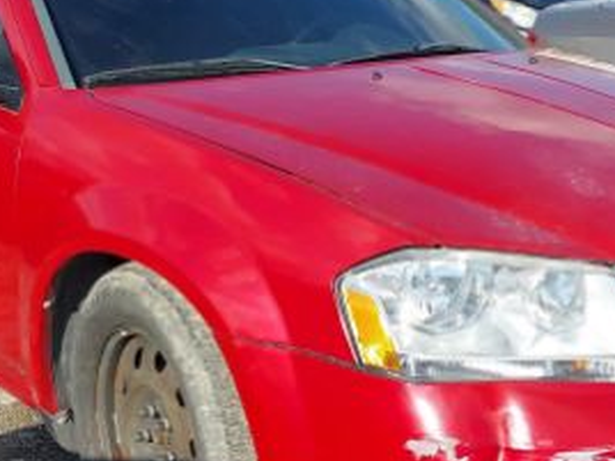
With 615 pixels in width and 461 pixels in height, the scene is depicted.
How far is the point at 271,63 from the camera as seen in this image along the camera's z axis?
313 centimetres

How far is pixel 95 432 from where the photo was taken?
2.87 metres

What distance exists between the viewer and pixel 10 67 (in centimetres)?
309

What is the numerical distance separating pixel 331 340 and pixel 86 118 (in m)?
0.95

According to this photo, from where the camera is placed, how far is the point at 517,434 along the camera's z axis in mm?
2055

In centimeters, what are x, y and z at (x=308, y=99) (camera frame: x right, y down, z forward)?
(0, -30, 280)

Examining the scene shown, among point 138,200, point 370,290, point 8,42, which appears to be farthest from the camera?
point 8,42

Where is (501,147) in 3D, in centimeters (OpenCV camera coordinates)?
(40, -17, 253)

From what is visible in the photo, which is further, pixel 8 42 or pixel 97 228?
pixel 8 42

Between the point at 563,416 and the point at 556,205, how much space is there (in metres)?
0.42

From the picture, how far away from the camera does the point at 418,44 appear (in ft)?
11.3

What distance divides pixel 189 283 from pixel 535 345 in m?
0.69

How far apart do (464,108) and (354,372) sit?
2.90ft

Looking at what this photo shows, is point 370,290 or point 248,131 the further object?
point 248,131

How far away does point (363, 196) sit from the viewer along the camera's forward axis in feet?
7.46

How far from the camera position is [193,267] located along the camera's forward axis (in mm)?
2387

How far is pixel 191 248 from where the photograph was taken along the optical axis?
2.40m

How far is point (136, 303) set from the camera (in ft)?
8.32

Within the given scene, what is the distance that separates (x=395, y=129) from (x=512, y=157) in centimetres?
27

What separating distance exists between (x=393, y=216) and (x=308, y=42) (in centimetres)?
120

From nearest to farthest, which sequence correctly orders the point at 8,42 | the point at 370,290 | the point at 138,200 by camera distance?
the point at 370,290 < the point at 138,200 < the point at 8,42

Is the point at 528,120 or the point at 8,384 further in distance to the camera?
the point at 8,384

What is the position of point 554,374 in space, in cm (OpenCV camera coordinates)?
(43, 25, 211)
